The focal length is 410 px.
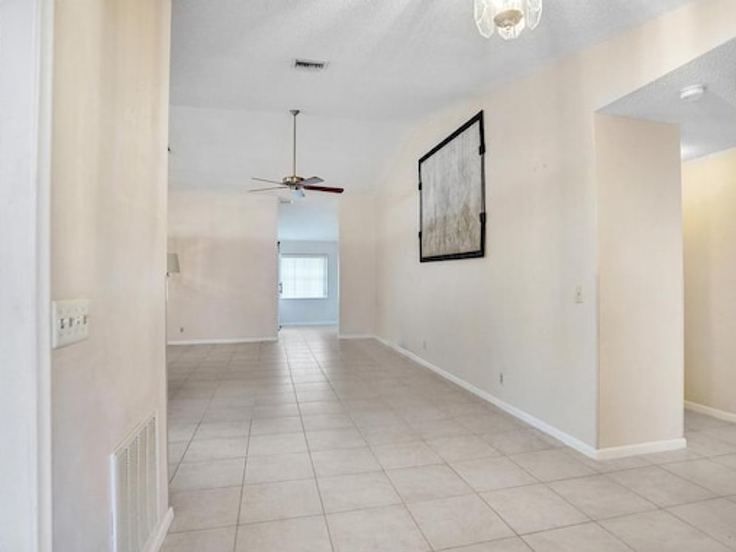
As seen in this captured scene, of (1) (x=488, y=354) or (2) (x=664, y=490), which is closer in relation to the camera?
(2) (x=664, y=490)

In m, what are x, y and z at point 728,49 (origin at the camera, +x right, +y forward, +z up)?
(1.79, 2.01, 1.13)

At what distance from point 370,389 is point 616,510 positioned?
2.70 meters

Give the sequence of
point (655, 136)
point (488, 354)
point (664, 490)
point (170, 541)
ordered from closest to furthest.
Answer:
point (170, 541) < point (664, 490) < point (655, 136) < point (488, 354)

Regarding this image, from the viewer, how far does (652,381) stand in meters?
2.84

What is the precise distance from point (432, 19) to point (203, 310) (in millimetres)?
6668

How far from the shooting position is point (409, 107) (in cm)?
434

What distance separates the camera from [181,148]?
237 inches

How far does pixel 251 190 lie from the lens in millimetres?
7633

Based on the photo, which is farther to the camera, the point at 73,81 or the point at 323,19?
the point at 323,19

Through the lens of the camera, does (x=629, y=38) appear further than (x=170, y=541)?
Yes

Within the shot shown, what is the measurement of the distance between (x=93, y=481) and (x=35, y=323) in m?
0.58

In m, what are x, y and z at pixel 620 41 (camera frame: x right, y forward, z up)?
(1.59, 2.54, 1.47)

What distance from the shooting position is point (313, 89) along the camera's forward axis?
12.5ft

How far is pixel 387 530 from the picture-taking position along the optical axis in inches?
77.4

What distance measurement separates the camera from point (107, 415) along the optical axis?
136 cm

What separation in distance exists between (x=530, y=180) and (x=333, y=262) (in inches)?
369

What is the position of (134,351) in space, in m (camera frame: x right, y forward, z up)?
(-0.91, 1.62, -0.29)

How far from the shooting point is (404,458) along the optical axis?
2748 mm

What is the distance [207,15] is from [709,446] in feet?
14.8

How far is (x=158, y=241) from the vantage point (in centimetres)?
195

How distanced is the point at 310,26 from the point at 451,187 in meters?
2.44

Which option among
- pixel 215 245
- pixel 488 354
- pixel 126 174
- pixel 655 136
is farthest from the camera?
pixel 215 245
